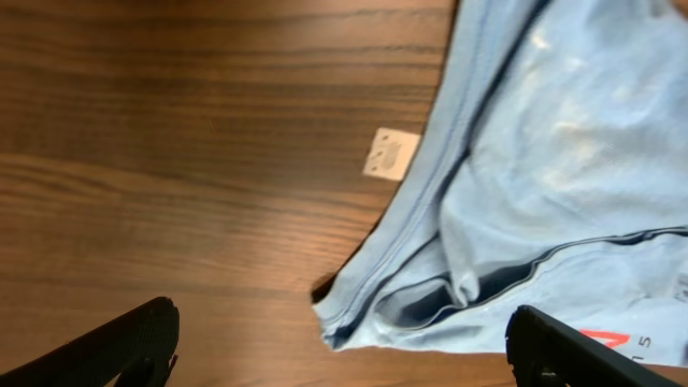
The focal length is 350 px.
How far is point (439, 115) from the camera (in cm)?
17.4
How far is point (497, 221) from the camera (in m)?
0.197
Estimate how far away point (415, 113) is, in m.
0.172
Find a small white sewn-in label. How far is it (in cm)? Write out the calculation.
Pixel: (395, 143)
Opposite edges: (383, 178), (399, 131)
Size in the image = √((399 − 383)² + (178 − 131)²) = 50 px
Physical size ≈ 2.6 cm
Distance = focal length × physical size / size in the image = 350 × 2.6 / 50 = 18.2 cm
